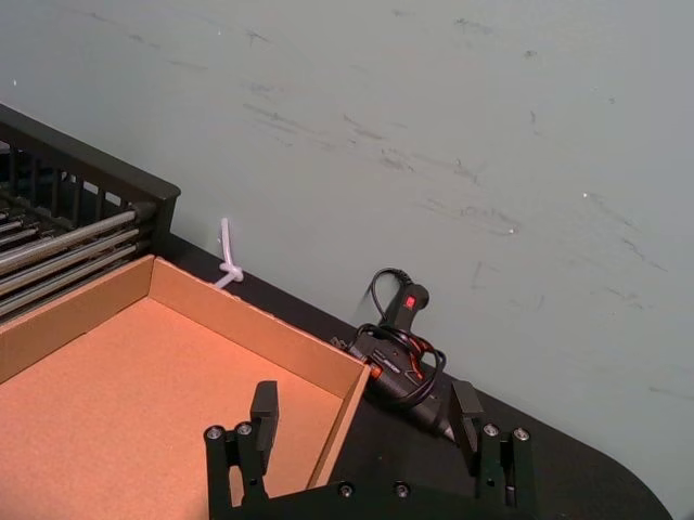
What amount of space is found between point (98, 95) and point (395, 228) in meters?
0.344

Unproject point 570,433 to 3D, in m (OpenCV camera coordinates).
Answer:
(0.221, 0.167, 0.422)

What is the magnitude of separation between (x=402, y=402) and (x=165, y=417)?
170mm

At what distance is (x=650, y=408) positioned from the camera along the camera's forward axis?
39.2 cm

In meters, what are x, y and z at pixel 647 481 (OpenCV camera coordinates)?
(0.297, 0.215, 0.421)

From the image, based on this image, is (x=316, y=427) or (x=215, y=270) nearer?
(x=316, y=427)

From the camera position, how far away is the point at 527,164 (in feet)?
1.130

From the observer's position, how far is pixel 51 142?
13.83 inches

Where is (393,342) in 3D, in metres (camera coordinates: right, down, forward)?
(0.036, 0.063, 0.352)

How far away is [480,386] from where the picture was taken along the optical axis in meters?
0.429

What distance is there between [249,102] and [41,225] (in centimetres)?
21.5

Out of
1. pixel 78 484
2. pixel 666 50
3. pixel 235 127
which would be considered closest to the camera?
pixel 78 484

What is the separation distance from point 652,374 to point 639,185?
0.174 meters

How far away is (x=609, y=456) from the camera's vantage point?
0.421 m

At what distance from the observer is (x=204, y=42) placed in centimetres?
39.1

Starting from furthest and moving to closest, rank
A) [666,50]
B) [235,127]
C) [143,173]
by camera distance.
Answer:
[235,127]
[143,173]
[666,50]

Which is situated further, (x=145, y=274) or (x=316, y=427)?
(x=145, y=274)

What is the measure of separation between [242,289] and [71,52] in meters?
0.308

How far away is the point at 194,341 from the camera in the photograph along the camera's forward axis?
13.26 inches

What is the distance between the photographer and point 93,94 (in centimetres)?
44.9

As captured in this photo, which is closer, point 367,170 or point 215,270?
point 367,170

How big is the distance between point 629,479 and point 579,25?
0.379 metres

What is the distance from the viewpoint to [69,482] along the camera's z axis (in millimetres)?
218
